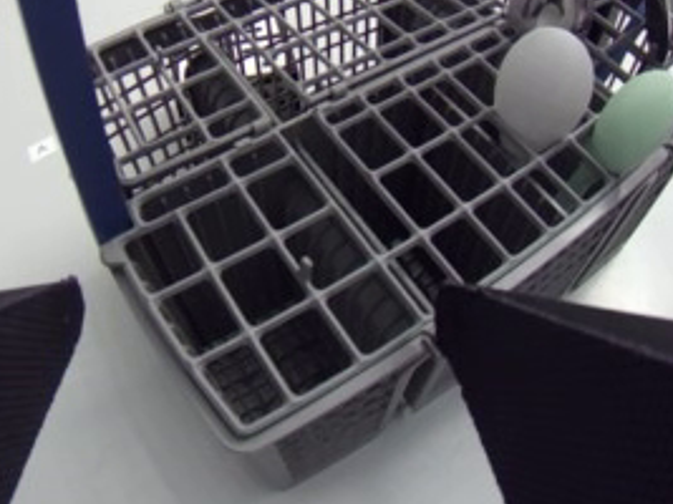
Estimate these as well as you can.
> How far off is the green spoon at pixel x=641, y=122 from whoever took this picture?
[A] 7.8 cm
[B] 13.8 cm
B
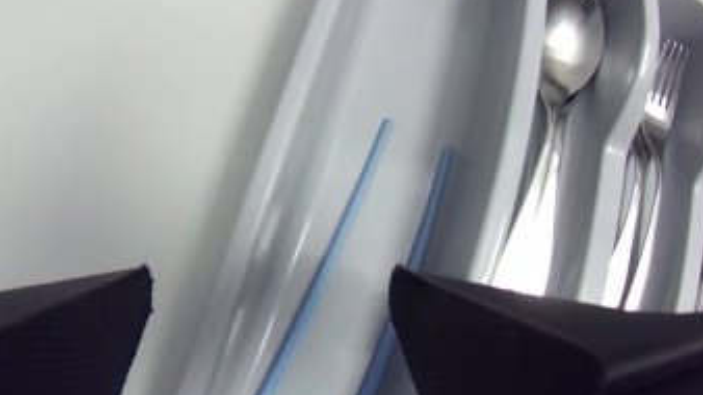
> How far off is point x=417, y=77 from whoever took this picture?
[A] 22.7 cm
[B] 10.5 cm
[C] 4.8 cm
A
